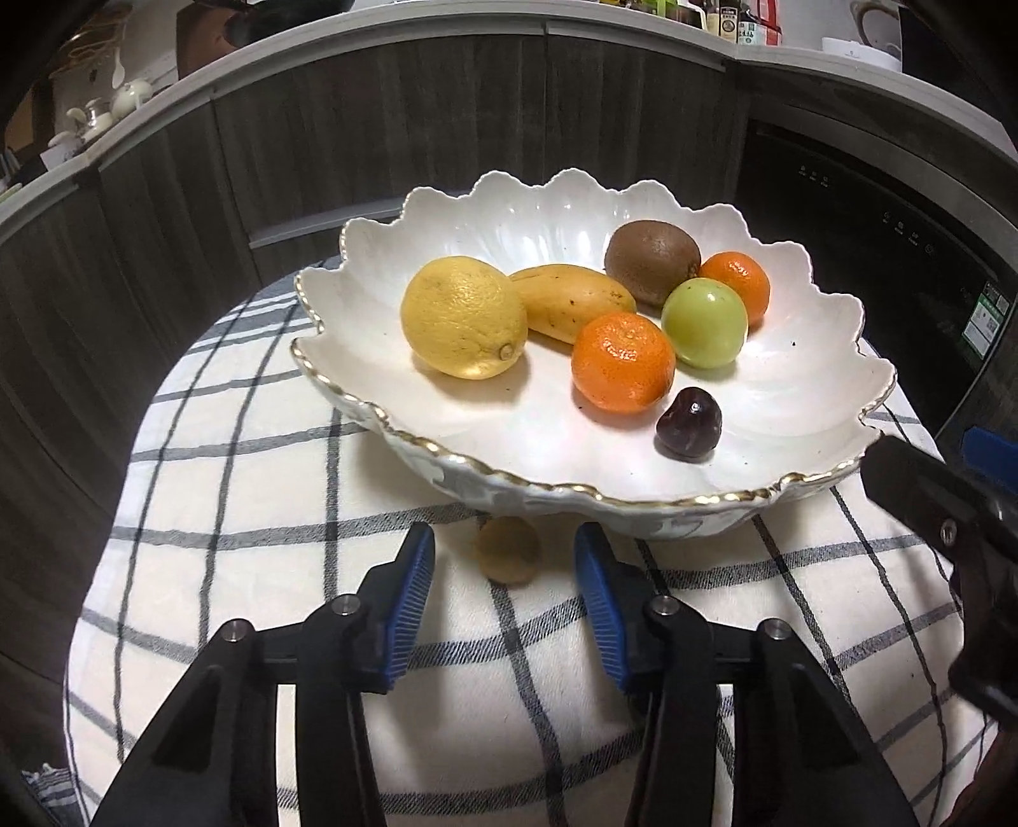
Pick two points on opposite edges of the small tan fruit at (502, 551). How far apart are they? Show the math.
Actual size ≈ 2.4 cm
Opposite edges: (472, 551), (541, 551)
Apparent size = 541 − 472 = 69 px
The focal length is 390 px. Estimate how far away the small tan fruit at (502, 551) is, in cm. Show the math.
Distance from the camera = focal length × actual size / apparent size = 390 × 2.4 / 69 = 13.6 cm
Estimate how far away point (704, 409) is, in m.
0.142
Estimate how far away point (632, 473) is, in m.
0.151
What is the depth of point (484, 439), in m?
0.163
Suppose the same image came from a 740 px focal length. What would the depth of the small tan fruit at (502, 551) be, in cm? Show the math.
Distance from the camera = focal length × actual size / apparent size = 740 × 2.4 / 69 = 25.7 cm
